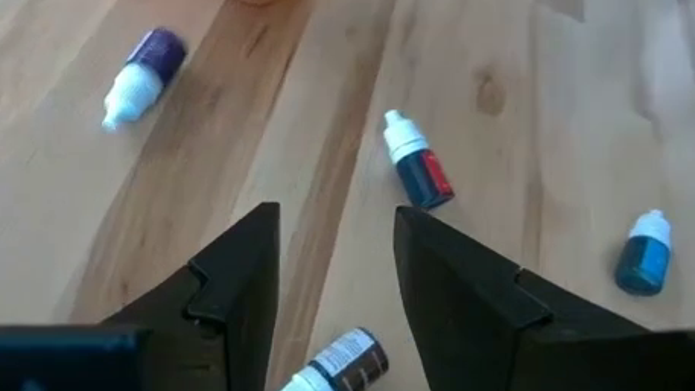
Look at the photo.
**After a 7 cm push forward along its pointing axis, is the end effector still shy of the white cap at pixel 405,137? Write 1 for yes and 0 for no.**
1

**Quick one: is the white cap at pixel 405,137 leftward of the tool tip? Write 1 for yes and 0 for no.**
0

